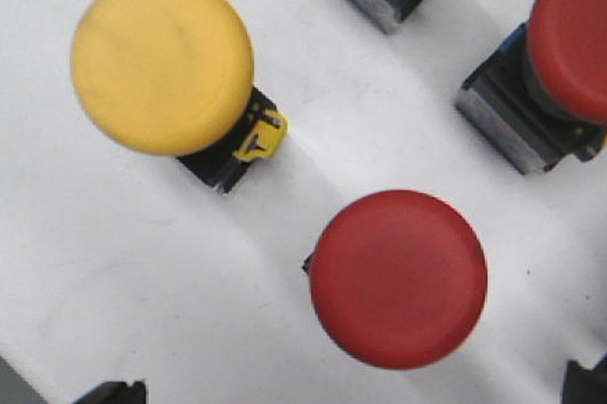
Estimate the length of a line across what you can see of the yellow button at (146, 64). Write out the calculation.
Physical size: about 3.7 cm
Endpoints: (71, 64), (252, 64)
Apparent size = 252 - 71 = 181 px
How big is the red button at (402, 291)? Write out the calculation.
Physical size: about 3.7 cm
Endpoints: (370, 195), (426, 363)
Apparent size = sqrt((426 - 370)^2 + (363 - 195)^2) = 177 px
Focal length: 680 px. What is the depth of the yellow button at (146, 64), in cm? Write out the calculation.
Distance = focal length * physical size / apparent size = 680 * 3.7 / 181 = 13.9 cm
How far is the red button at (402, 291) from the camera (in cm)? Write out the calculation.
Distance = focal length * physical size / apparent size = 680 * 3.7 / 177 = 14.2 cm
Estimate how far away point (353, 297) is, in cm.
14.3
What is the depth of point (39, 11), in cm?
21.2
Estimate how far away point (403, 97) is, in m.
0.217
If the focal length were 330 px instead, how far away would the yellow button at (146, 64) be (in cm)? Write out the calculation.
Distance = focal length * physical size / apparent size = 330 * 3.7 / 181 = 6.7 cm
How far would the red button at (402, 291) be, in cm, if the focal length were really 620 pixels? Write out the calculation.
Distance = focal length * physical size / apparent size = 620 * 3.7 / 177 = 13.0 cm
